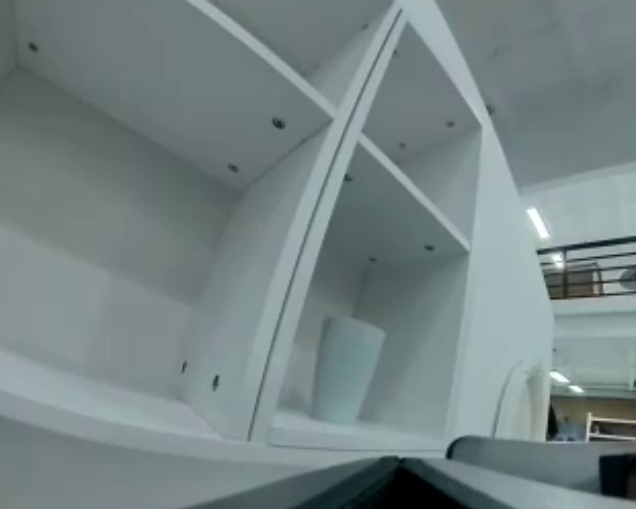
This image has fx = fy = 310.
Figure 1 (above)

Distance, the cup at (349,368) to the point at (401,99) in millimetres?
about 516 mm

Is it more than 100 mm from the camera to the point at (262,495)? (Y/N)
N

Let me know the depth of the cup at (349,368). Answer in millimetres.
about 336 mm

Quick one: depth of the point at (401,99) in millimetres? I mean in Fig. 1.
about 577 mm

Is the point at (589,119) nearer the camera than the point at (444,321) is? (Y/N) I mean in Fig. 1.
N

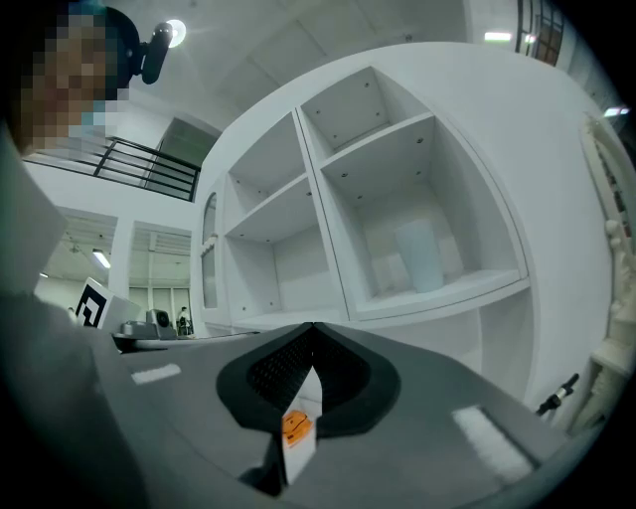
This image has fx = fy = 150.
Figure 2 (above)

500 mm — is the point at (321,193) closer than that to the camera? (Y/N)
Y

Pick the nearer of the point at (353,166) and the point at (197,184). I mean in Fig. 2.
the point at (353,166)

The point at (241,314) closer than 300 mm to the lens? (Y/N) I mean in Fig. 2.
N

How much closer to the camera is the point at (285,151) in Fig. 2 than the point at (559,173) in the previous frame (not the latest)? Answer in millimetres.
2610 mm

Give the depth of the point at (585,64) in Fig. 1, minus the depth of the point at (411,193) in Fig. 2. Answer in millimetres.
2013 mm

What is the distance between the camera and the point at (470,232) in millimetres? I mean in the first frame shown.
about 460 mm

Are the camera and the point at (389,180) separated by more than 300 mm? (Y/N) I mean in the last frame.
Y

